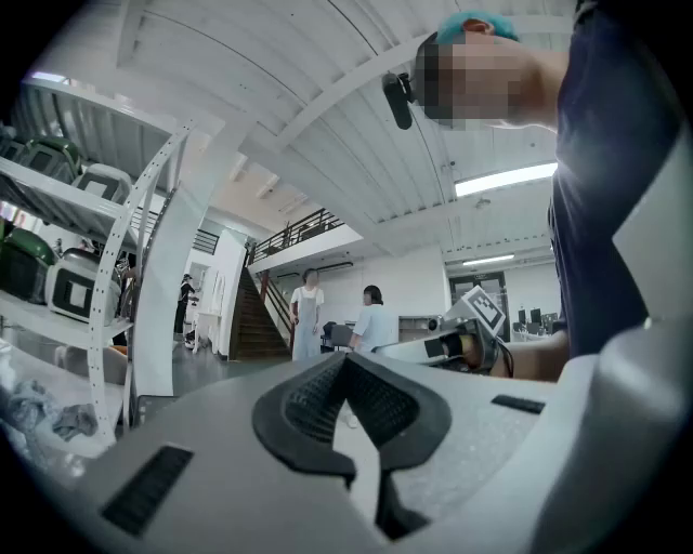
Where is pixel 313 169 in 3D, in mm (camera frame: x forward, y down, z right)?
(1697, -1233, -374)

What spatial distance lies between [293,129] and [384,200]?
1544mm

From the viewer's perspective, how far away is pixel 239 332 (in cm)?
297.8

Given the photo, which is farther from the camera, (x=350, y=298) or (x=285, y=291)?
(x=285, y=291)

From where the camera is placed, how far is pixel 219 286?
310.2 cm

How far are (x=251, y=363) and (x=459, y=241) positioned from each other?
190.32 inches

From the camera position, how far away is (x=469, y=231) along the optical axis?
2.760 metres

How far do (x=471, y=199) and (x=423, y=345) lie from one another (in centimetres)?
271.3

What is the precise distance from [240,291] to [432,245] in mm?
4050

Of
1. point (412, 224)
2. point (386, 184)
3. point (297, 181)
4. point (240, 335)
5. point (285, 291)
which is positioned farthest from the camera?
point (285, 291)

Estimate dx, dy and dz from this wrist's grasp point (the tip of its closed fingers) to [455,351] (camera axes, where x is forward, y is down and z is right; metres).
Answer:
(0.048, 0.035, 0.119)

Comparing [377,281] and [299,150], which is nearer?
[299,150]

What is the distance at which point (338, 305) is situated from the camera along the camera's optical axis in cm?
433.0

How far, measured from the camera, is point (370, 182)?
6.325 ft

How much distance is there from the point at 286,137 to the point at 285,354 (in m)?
3.742

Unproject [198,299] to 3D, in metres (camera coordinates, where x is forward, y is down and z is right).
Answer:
(3.973, 0.754, -4.483)

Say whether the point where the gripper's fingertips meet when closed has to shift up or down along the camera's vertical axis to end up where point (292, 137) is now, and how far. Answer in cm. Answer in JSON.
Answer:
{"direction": "up", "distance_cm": 127.6}

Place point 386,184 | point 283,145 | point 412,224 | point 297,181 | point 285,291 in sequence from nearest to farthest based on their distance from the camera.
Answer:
point 283,145
point 297,181
point 386,184
point 412,224
point 285,291

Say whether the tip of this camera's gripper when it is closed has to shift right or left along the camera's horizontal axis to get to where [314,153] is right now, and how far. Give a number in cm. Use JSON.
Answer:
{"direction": "left", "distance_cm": 34.5}

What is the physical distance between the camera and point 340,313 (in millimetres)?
4233

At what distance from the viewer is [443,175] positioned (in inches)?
65.45

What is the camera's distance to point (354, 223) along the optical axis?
2.484 meters

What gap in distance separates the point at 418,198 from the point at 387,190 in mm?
498

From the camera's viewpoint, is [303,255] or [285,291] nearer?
[303,255]

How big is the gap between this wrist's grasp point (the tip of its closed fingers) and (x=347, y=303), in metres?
4.147

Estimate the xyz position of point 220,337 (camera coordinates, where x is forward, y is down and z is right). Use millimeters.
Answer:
(2406, 1125, -2244)

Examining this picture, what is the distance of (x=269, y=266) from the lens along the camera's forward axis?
493.7 cm
